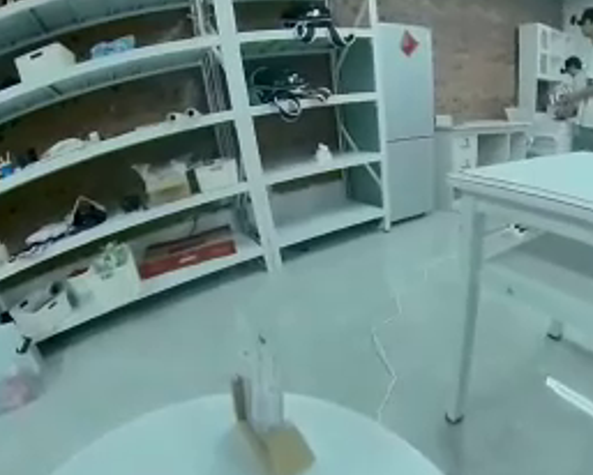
Operator: How far are the spot at [317, 222] and the small wooden holder at [273, 441] from each other? Give it in meters. Tell me briefly.
Robot: Around 2.37 m.
Operator: How far are the spot at [33, 383] and the spot at [414, 280] from each other? Give it in meters. Tell me briefly.
Robot: Around 2.16 m.
Operator: How far are the spot at [121, 307] and the spot at [554, 471] from each other? Give it in meters. Tell me briefly.
Robot: Around 2.49 m.
Operator: How far are the spot at [404, 127] and the spot at [437, 388] from each other? Give it in meters. Tell me briefly.
Robot: Around 2.01 m.
Operator: camera-to-spot at [33, 383] minus camera-to-small wooden holder at [273, 441]? Give it in meters. Tell me briefly.
Robot: About 1.30 m.
